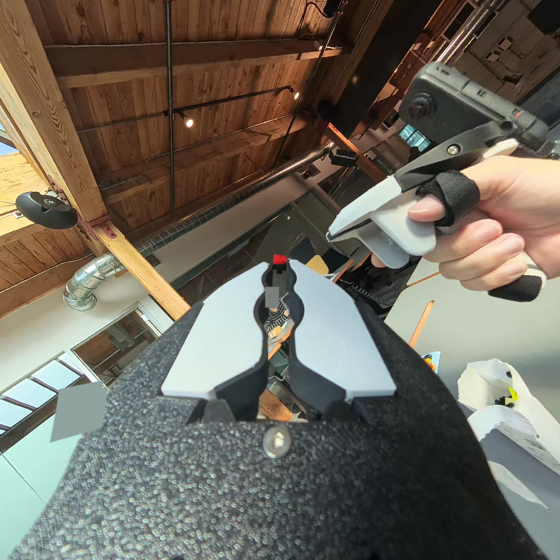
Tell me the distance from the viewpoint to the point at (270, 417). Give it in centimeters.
Estimated at 236.9 centimeters.
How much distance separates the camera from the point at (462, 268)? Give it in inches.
7.1 inches.
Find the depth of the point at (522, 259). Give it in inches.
Looks like 6.7 inches.
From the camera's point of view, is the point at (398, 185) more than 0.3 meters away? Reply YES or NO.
NO.
